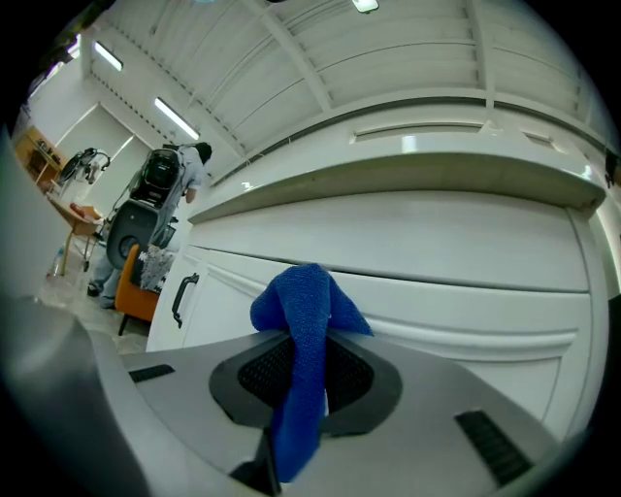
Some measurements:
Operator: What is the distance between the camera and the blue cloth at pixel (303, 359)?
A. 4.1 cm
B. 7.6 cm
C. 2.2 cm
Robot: B
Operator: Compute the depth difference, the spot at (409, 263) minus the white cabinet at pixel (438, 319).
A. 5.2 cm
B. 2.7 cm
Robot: B
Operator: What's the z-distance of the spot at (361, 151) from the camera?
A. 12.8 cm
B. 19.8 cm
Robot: A
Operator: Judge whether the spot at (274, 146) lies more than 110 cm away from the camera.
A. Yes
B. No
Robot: A
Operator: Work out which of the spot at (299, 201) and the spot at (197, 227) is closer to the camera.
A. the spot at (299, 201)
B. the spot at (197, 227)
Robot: A
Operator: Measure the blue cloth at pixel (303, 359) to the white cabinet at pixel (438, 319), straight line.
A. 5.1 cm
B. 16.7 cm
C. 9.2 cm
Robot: C
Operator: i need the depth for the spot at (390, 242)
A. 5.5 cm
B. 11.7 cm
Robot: B
